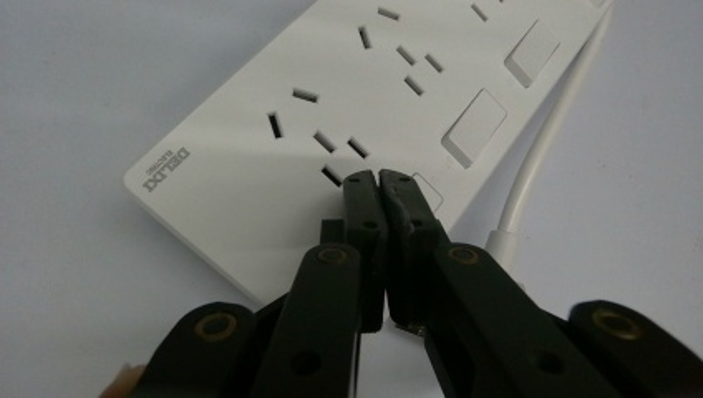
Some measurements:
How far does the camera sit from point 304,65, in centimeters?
11.4 cm or so.
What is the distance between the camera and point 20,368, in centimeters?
Approximately 10.4 cm.
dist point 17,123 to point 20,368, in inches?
2.9 in
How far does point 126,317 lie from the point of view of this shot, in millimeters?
Depth: 113 mm.
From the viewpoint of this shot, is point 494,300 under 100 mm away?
yes
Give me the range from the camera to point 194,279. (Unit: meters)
0.119 m or so.
